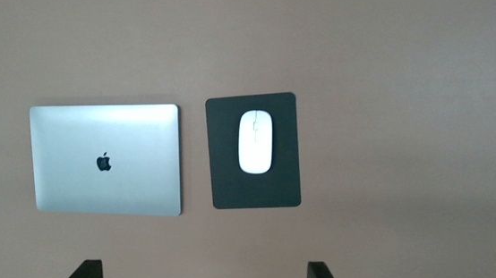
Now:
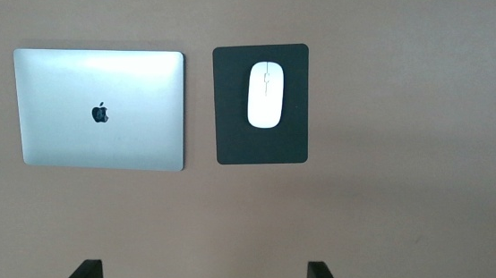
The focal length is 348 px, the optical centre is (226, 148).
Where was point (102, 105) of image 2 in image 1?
[105, 154]
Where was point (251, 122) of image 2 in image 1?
[243, 169]
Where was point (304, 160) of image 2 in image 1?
[298, 204]
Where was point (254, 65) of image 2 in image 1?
[244, 114]
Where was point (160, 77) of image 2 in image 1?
[157, 128]
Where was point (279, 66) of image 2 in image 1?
[268, 114]
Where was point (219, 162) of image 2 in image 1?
[215, 207]
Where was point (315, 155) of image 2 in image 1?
[308, 198]
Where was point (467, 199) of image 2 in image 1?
[472, 243]
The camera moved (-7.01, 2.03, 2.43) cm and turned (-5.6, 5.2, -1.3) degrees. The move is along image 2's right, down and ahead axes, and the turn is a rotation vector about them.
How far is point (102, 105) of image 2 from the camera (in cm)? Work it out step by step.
In image 1: (105, 154)
Lens distortion: small
Corrected for the turn = (105, 154) rotated by (5.6, -5.2, 1.3) degrees = (68, 116)
Parallax in x = 68 − 102 = -34 px
Pixels from centre = 68 − 226 = -158 px
Depth = (focal length × move right − pixels from centre × move ahead) ÷ parallax = (348 × (-7.01) − (-158) × 2.43) ÷ (-34) = (-2439.48 − (-383.94)) ÷ (-34) = -2055.54 ÷ (-34) = 60.5 cm
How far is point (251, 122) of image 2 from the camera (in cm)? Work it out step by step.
In image 1: (243, 169)
Lens distortion: small
Corrected for the turn = (243, 169) rotated by (5.6, -5.2, 1.3) degrees = (211, 135)
Parallax in x = 211 − 251 = -40 px
Pixels from centre = 211 − 226 = -15 px
Depth = (focal length × move right − pixels from centre × move ahead) ÷ parallax = (348 × (-7.01) − (-15) × 2.43) ÷ (-40) = (-2439.48 − (-36.45)) ÷ (-40) = -2403.03 ÷ (-40) = 60.1 cm
